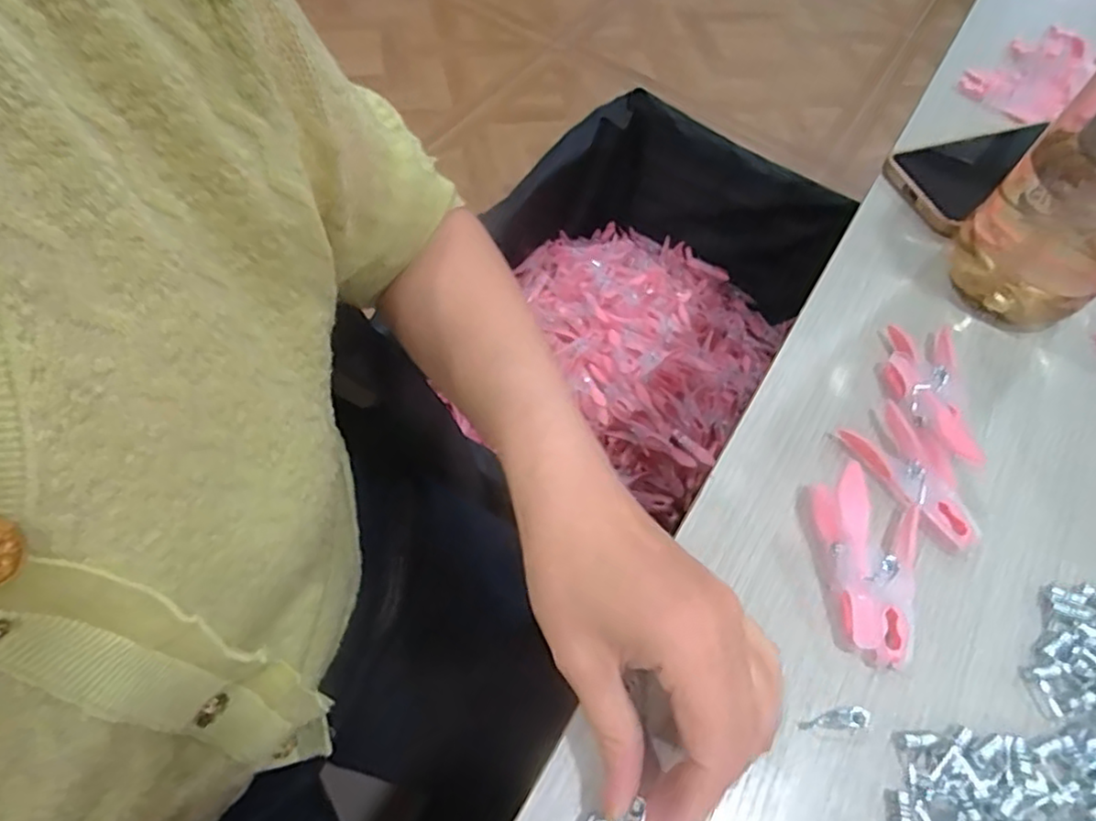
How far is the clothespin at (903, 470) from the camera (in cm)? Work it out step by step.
Opposite edges: (839, 428), (963, 551)
Actual span ≈ 8.8 cm
Span in pixels = √((963 − 839)² + (551 − 428)²) = 175 px
Focal length ≈ 660 px
Distance = focal length × actual span / span in pixels = 660 × 8.8 / 175 = 33.2 cm
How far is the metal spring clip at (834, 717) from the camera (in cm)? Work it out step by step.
Opposite edges: (798, 723), (870, 723)
Actual span ≈ 3.0 cm
Span in pixels = 870 − 798 = 72 px
Distance = focal length × actual span / span in pixels = 660 × 3.0 / 72 = 27.5 cm
